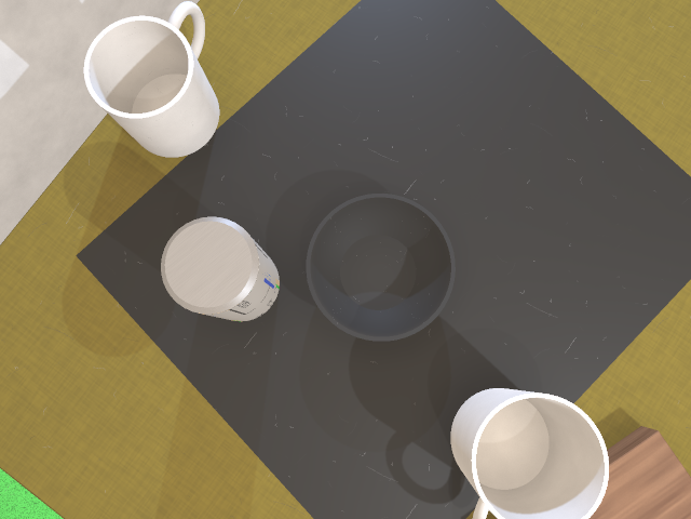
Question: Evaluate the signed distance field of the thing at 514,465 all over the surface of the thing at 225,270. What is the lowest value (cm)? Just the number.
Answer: 18

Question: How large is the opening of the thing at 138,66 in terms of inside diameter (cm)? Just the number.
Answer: 8

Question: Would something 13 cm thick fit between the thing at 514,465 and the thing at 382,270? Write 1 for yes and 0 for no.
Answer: 0

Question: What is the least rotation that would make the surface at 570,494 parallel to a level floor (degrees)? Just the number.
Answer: 88

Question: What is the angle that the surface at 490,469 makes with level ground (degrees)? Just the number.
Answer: 0

